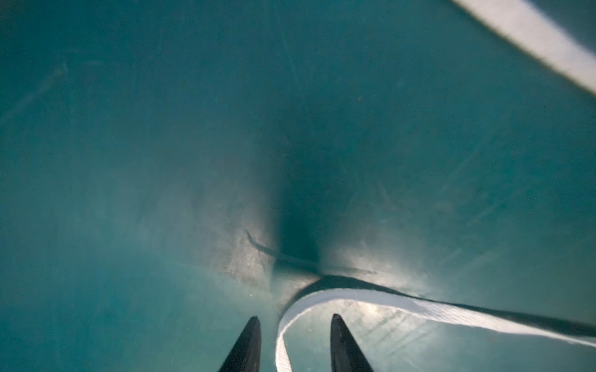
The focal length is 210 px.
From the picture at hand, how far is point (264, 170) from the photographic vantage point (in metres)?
0.097

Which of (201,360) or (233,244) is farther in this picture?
(201,360)

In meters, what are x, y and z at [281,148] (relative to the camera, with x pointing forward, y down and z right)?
(0.094, -0.023, -0.005)

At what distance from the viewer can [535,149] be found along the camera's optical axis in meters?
0.085

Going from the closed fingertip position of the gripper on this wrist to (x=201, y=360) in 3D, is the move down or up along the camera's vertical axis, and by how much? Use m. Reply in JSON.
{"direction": "down", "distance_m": 0.041}

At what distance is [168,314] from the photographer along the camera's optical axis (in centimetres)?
12.5

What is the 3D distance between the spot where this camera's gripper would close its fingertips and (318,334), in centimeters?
3.4

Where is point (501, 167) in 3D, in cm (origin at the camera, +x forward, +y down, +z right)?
(8.8, -1.5, 8.8)

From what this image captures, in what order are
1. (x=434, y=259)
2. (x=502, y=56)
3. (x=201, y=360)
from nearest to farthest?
(x=502, y=56) → (x=434, y=259) → (x=201, y=360)

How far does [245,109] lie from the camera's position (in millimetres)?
91

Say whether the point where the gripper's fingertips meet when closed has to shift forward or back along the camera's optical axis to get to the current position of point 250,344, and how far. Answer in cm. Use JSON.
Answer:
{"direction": "back", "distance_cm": 1.9}

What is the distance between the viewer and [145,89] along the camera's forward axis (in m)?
0.092

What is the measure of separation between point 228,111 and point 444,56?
3.46 inches

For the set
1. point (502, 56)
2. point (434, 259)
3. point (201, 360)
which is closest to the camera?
point (502, 56)

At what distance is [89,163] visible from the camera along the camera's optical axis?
0.103 m

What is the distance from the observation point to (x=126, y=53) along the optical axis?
3.50 inches

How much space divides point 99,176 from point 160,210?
3.4cm

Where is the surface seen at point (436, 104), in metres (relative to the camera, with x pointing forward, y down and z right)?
(0.084, -0.038, 0.058)

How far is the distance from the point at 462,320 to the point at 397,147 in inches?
3.61

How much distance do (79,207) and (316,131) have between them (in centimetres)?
12.8

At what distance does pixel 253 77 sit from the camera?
0.087 m

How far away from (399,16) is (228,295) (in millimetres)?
141

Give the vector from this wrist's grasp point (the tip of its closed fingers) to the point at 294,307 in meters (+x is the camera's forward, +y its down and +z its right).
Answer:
(0.021, 0.002, 0.002)

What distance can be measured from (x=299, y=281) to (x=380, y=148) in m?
0.072

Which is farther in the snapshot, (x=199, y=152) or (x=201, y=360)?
(x=201, y=360)

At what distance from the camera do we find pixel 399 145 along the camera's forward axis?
0.089m
